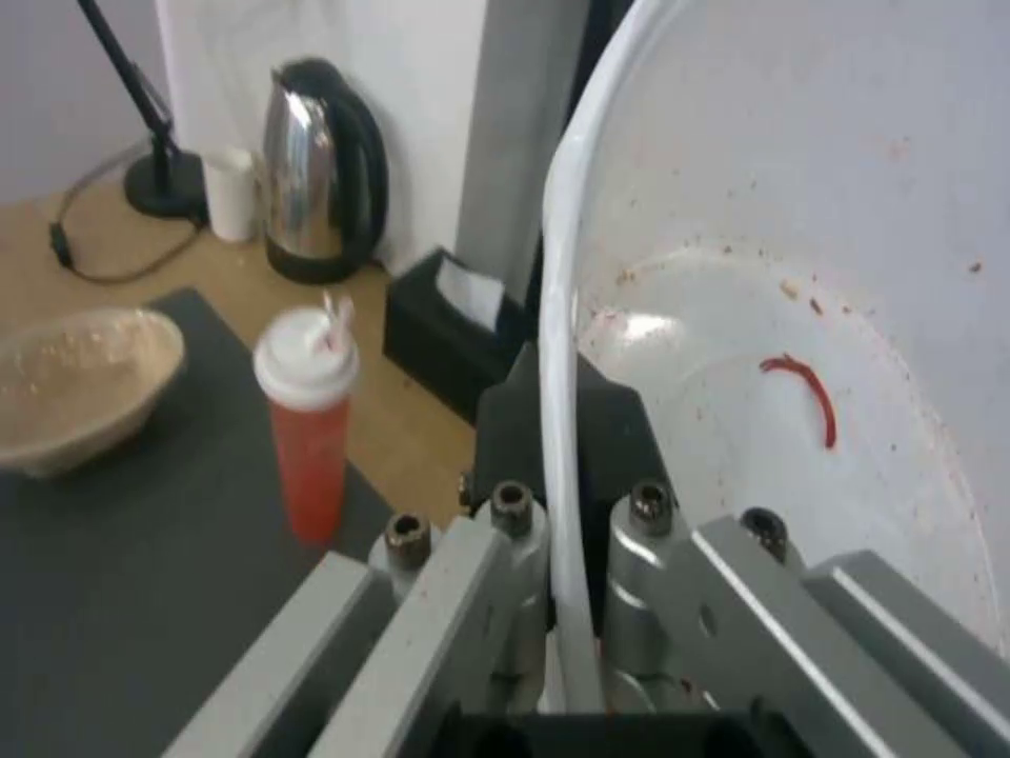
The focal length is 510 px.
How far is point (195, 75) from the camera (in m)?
1.134
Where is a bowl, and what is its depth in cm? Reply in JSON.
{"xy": [85, 375], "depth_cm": 57.7}
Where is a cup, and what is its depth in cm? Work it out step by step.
Pixel: (229, 170)
Opposite edges: (208, 197), (255, 192)
Span in the image = √((255 - 208)² + (197 - 192)²) = 47 px
Actual span ≈ 7.0 cm
Distance = focal length · actual span / span in the image = 510 · 7.0 / 47 = 76.0 cm
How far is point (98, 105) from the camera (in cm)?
107.5
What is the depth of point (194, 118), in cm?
117.1
